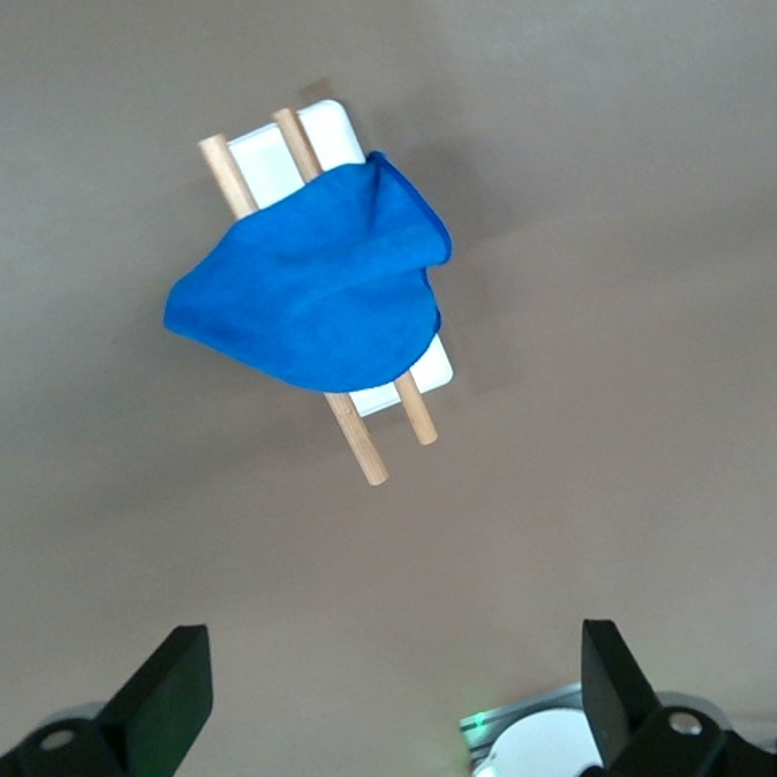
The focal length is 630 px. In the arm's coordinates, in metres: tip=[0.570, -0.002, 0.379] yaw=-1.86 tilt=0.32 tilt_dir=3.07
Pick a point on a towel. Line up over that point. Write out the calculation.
Towel: at (313, 292)
Going straight down, the gripper lands at: (392, 339)
Error right in the image ~ -0.044 m
Error up in the image ~ 0.038 m
Image right, in the arm's axes = (cos(yaw), sin(yaw)) = (cos(-1.86), sin(-1.86)) = (-0.285, -0.958)
Image up, in the arm's axes = (-sin(yaw), cos(yaw)) = (0.958, -0.285)
Move = error right * image right + error up * image up = -0.044 * (-0.285, -0.958) + 0.038 * (0.958, -0.285) = (0.049, 0.031) m
Goal = tip + move = (0.570, -0.002) + (0.049, 0.031) = (0.619, 0.029) m
Distance to move = sqrt(0.049**2 + 0.031**2) = 0.058 m
Already lined up (within 0.02 m)? 0.058 >= 0.02, so no
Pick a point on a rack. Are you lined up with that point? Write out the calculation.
Rack: at (297, 143)
Going straight down, the gripper lands at: (392, 339)
Error right in the image ~ -0.050 m
Error up in the image ~ 0.116 m
Image right, in the arm's axes = (cos(yaw), sin(yaw)) = (cos(-1.86), sin(-1.86)) = (-0.285, -0.958)
Image up, in the arm's axes = (-sin(yaw), cos(yaw)) = (0.958, -0.285)
Move = error right * image right + error up * image up = -0.050 * (-0.285, -0.958) + 0.116 * (0.958, -0.285) = (0.125, 0.015) m
Goal = tip + move = (0.570, -0.002) + (0.125, 0.015) = (0.695, 0.013) m
Distance to move = sqrt(0.125**2 + 0.015**2) = 0.126 m
Lined up (within 0.02 m)? 0.126 >= 0.02, so no
